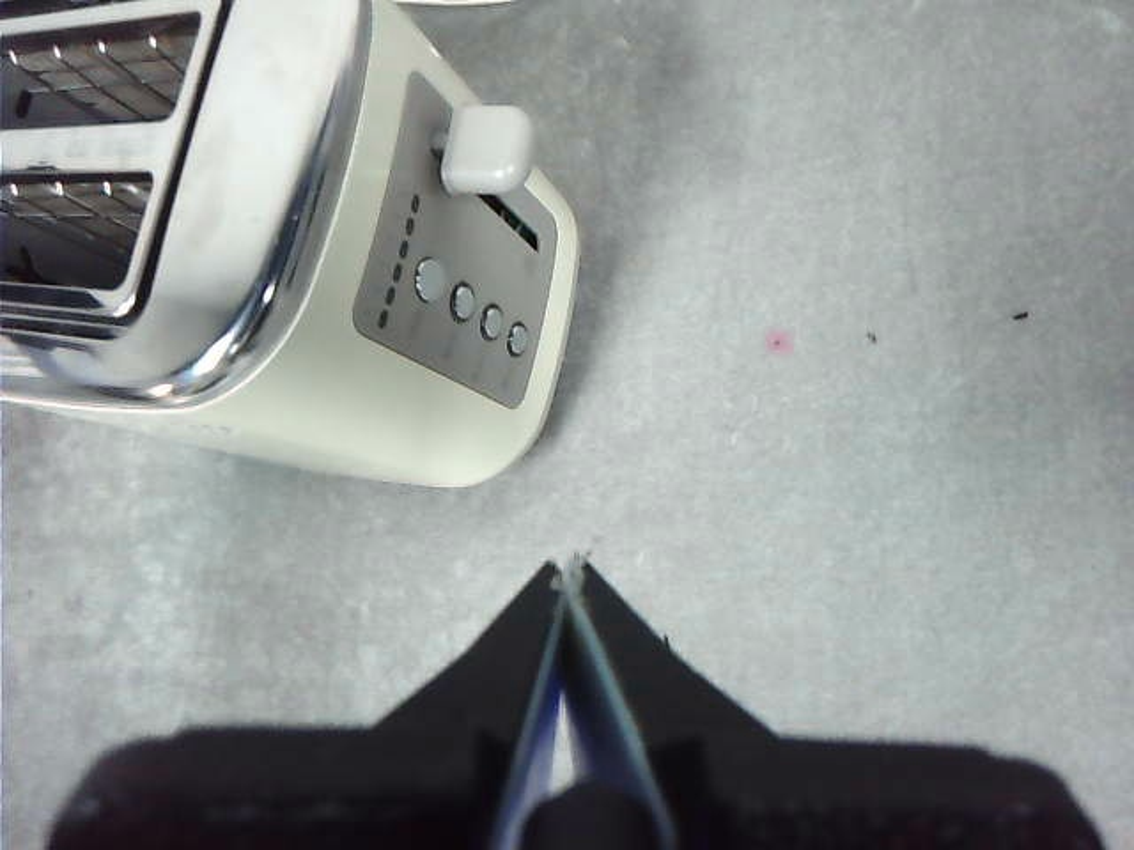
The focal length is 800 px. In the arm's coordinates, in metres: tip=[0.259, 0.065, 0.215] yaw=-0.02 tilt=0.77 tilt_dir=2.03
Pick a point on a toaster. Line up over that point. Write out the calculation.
Toaster: at (286, 252)
Going straight down, the gripper lands at: (785, 631)
Gap right in the image ≈ -0.095 m
Gap up in the image ≈ 0.090 m
Image right, in the arm's axes = (cos(yaw), sin(yaw)) = (cos(-0.02), sin(-0.02)) = (1.000, -0.020)
Image up, in the arm's axes = (-sin(yaw), cos(yaw)) = (0.020, 1.000)
Move = gap right × image right + gap up × image up = -0.095 × (1.000, -0.020) + 0.090 × (0.020, 1.000) = (-0.093, 0.092) m
Target = tip + move = (0.259, 0.065) + (-0.093, 0.092) = (0.166, 0.157) m
Distance to move = √((-0.093)² + 0.092²) = 0.131 m
Already lined up (within 0.02 m)? 0.131 ≥ 0.02, so no
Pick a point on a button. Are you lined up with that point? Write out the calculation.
Button: at (431, 275)
Going straight down, the gripper lands at: (785, 631)
Gap right in the image ≈ -0.085 m
Gap up in the image ≈ 0.107 m
Image right, in the arm's axes = (cos(yaw), sin(yaw)) = (cos(-0.02), sin(-0.02)) = (1.000, -0.020)
Image up, in the arm's axes = (-sin(yaw), cos(yaw)) = (0.020, 1.000)
Move = gap right × image right + gap up × image up = -0.085 × (1.000, -0.020) + 0.107 × (0.020, 1.000) = (-0.083, 0.109) m
Target = tip + move = (0.259, 0.065) + (-0.083, 0.109) = (0.176, 0.174) m
Distance to move = √((-0.083)² + 0.109²) = 0.137 m
Lined up (within 0.02 m)? 0.137 ≥ 0.02, so no
